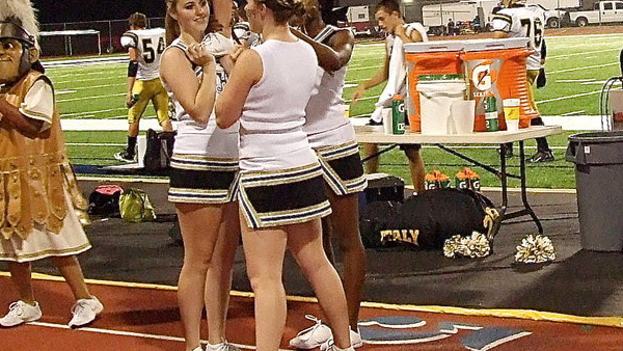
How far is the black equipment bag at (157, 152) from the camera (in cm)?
1033.6
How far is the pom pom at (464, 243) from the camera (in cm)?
882.0
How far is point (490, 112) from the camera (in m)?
8.664
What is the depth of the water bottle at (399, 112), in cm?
903.1
